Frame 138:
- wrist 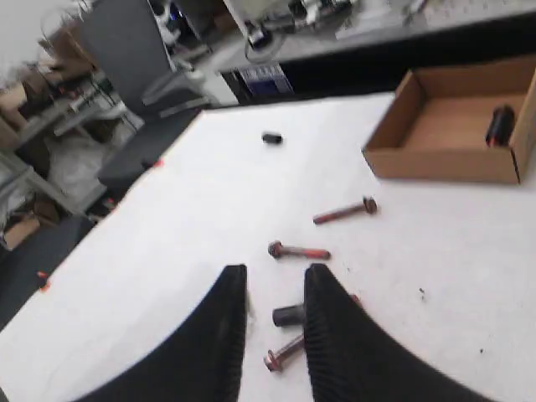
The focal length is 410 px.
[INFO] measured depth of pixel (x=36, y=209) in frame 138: 195.7 cm.
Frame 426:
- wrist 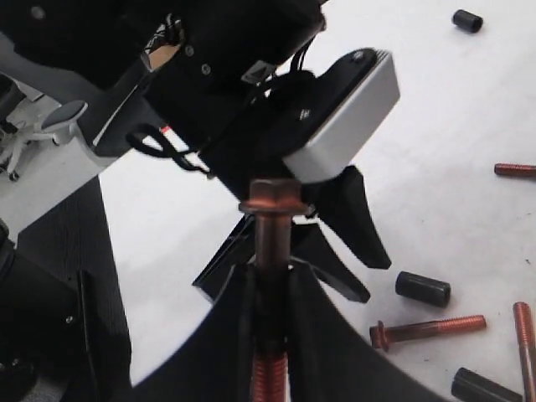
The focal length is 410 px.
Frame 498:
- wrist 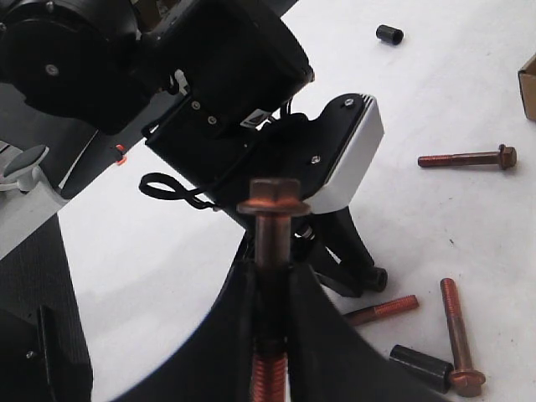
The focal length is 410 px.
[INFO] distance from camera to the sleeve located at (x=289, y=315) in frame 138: 36.9 cm.
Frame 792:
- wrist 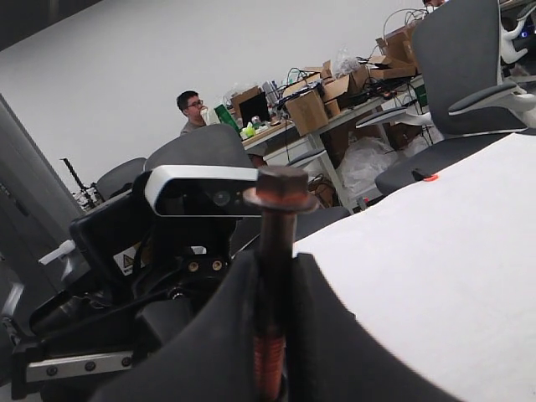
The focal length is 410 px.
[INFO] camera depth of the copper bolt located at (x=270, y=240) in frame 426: 10.4 cm.
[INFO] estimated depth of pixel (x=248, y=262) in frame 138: 45.5 cm.
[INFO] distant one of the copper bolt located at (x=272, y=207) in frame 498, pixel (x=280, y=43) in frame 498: Pixel (x=280, y=43) in frame 498.
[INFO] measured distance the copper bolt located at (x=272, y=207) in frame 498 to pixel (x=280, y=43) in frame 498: 11.5 cm.
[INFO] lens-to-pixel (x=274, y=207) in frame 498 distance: 10.2 cm.
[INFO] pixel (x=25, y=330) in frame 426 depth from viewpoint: 40.4 cm.
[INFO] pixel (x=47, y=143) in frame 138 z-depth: 223.1 cm.
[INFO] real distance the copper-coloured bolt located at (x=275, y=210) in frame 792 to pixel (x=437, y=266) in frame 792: 39.2 cm.
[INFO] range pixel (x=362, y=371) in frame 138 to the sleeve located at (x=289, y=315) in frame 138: 31.3 cm.
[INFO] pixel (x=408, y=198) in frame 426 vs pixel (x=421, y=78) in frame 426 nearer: Pixel (x=408, y=198) in frame 426.
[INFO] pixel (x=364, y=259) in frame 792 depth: 52.9 cm.
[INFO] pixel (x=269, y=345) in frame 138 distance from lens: 36.7 cm.
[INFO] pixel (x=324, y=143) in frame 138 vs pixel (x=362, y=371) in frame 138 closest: Pixel (x=362, y=371) in frame 138.
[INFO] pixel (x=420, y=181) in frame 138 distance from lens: 41.6 cm.
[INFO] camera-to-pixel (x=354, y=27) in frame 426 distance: 56.8 cm.
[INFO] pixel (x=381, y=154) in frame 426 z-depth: 39.7 cm.
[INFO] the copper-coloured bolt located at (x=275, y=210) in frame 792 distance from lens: 10.3 cm.
